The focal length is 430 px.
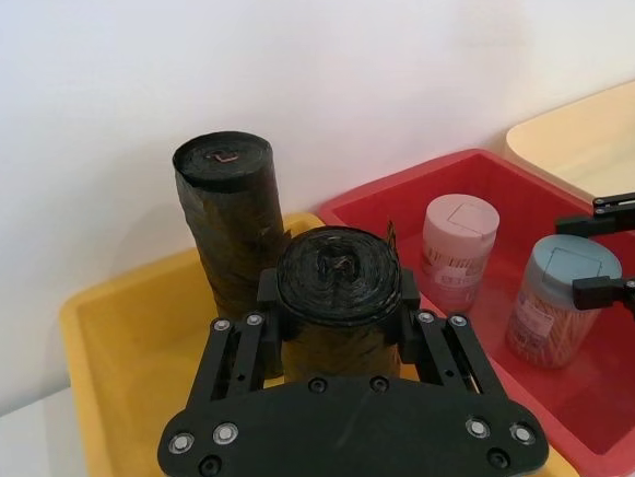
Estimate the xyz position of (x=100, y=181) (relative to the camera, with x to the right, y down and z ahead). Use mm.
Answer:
(-120, -32, 238)

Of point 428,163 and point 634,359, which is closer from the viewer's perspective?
point 634,359

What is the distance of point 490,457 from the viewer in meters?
0.09

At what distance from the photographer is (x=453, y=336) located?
0.15 m

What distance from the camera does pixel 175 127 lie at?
9.60 inches

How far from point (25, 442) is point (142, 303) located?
110 mm

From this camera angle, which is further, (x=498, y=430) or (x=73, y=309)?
(x=73, y=309)

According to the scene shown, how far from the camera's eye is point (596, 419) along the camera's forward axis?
266mm

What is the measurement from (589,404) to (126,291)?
0.31m

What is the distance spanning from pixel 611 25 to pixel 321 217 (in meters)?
0.38

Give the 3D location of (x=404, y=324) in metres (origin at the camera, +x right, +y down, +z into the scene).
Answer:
(0.031, 0.031, 0.154)

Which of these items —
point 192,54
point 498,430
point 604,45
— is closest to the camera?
point 498,430

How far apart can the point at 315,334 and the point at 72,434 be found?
220 mm

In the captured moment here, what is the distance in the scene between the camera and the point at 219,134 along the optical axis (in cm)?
22.3

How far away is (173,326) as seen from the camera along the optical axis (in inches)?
12.29

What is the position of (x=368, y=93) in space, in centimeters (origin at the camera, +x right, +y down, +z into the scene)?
(3.7, -10.5, 31.3)

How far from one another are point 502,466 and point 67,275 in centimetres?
26.0

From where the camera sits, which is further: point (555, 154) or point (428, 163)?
point (555, 154)

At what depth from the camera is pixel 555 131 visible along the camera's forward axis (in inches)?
18.12

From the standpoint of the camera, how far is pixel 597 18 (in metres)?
0.42

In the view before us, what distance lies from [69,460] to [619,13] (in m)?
0.62

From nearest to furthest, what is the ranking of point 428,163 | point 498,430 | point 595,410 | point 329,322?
1. point 498,430
2. point 329,322
3. point 595,410
4. point 428,163

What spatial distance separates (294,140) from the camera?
294mm
